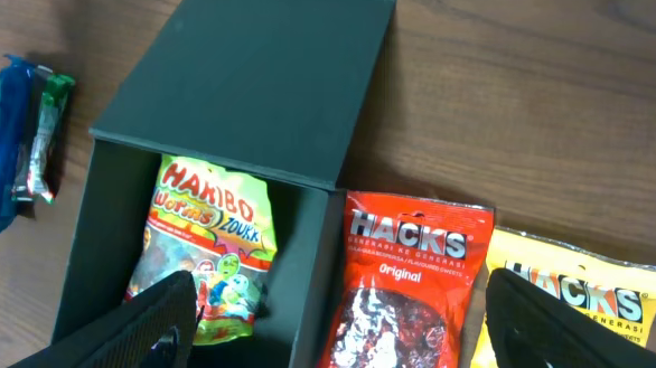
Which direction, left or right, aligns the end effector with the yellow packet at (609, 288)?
I'm going with right.
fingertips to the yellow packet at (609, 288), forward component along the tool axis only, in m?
Roughly 0.12 meters ahead of the tips.
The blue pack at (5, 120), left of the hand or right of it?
Left, no doubt.
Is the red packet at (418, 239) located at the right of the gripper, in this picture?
yes
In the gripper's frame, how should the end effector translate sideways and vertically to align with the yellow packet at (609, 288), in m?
Go 0.19 meters right and 0.11 meters down.
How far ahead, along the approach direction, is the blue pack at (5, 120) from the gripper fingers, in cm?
Estimated 27 centimeters.
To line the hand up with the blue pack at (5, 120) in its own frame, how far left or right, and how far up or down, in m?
The in-plane displacement from the gripper axis to the blue pack at (5, 120) amounts to 0.33 meters left and 0.04 meters down.
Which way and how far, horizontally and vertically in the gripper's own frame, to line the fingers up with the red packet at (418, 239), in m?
Move the gripper 0.06 meters right and 0.10 meters down.
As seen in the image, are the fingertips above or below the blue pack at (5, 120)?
In the image, the fingertips are below the blue pack at (5, 120).
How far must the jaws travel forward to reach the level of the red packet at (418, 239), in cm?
16 centimeters ahead.
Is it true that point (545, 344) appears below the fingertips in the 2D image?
Yes.
